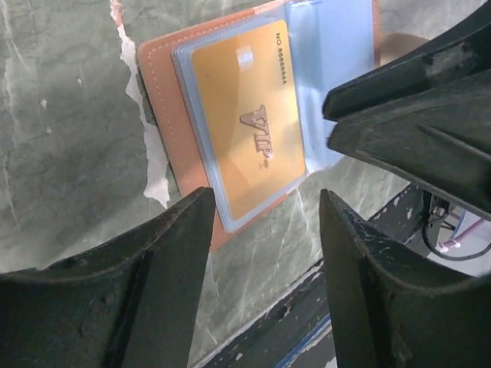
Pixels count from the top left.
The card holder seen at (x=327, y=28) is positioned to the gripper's right.
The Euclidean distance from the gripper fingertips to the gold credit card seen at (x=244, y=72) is two inches.
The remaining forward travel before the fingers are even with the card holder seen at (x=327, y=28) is four inches.
